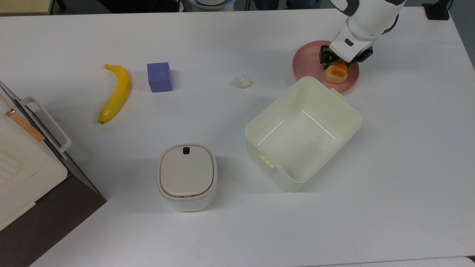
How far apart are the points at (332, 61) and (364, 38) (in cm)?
16.3
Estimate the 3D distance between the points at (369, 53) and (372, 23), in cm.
21.2
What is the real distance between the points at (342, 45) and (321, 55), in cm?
13.5
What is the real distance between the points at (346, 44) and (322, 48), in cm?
12.5
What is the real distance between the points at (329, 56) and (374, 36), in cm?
19.6
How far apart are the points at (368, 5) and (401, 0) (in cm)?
6.0
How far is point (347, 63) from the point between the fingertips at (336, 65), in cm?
3.2
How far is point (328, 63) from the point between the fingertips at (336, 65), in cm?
4.9
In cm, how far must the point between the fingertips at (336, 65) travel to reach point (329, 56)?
5.8
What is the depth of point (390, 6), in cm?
66.0
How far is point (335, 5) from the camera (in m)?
0.749
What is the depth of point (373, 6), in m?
0.676
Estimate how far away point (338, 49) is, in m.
0.786
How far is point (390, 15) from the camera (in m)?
0.681
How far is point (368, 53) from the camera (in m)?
0.903
